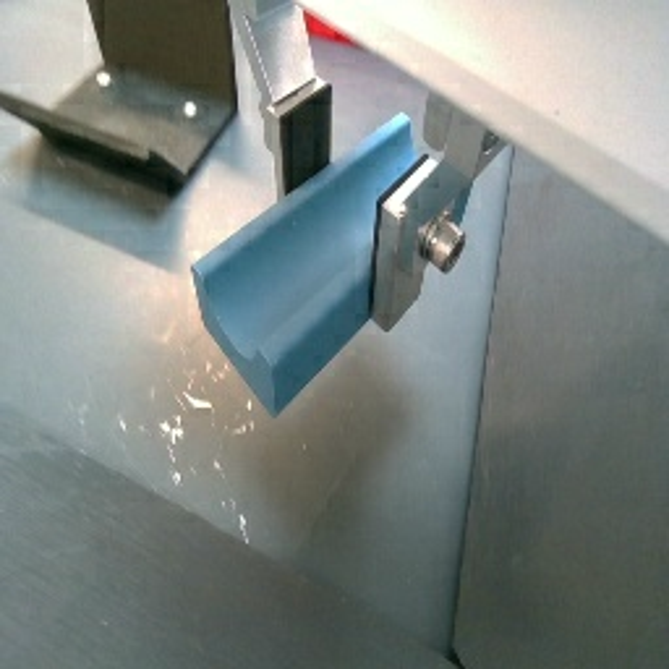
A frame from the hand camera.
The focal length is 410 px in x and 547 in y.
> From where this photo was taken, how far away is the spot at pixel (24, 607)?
Estimated at 10.9 cm.
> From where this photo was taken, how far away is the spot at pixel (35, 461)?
Estimated at 15.8 cm.
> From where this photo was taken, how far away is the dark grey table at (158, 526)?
Estimated at 14.9 cm.
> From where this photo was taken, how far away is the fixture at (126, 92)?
Estimated at 30.8 cm.
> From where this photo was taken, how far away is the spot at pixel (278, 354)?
Estimated at 10.6 cm.
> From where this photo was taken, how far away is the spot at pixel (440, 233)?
Estimated at 10.9 cm.
